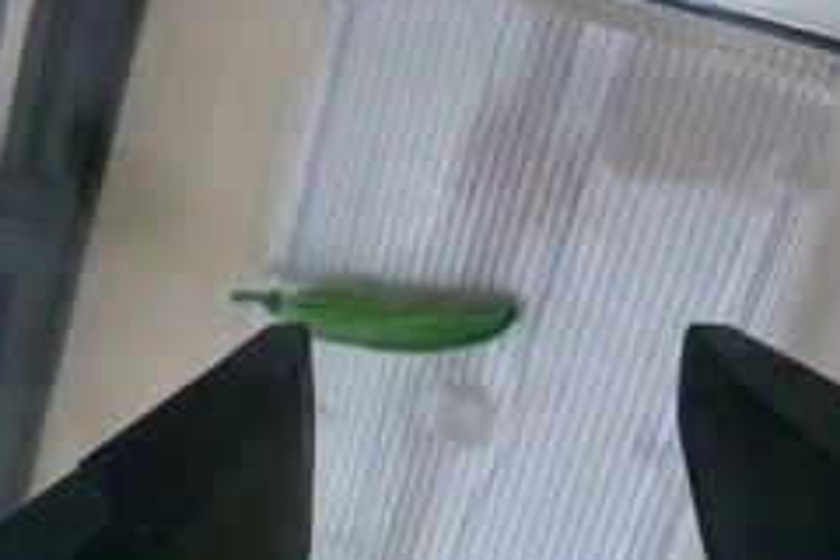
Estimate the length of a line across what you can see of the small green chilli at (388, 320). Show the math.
Real size ≈ 5.8 cm
Edge pixels: (281, 320), (512, 320)
Size in pixels = 512 - 281 = 231 px
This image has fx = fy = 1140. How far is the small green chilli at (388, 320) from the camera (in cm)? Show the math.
Distance = focal length * real size / size in pixels = 1140 * 5.8 / 231 = 28.6 cm
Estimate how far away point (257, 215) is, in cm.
29.3
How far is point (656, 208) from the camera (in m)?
0.26
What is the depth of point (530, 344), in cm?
27.3
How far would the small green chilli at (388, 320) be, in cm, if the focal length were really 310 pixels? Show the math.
Distance = focal length * real size / size in pixels = 310 * 5.8 / 231 = 7.8 cm
